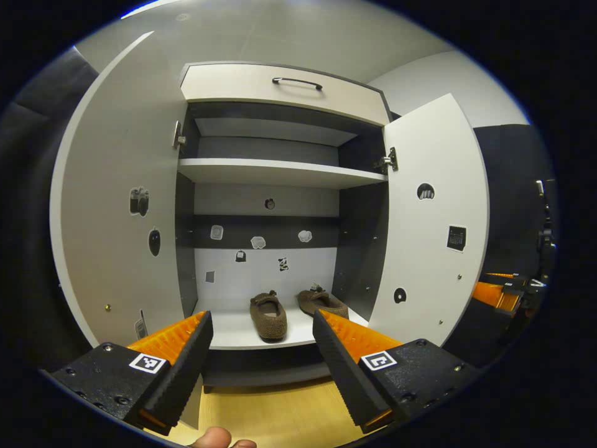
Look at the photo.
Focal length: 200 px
distance from the surface at column 331, row 163 to the surface at column 107, row 282: 71.3 centimeters
the surface at column 308, row 354 observed depth: 48.8 centimeters
line length the surface at column 156, row 177 to the surface at column 395, row 250: 49.1 centimeters
the surface at column 156, row 177 distance to camera: 20.9 centimeters
depth to the surface at column 224, row 172: 41.4 centimeters
more distant: the surface at column 331, row 163 or the surface at column 395, row 250: the surface at column 331, row 163
distance from camera to the surface at column 107, row 282: 9.9 centimeters
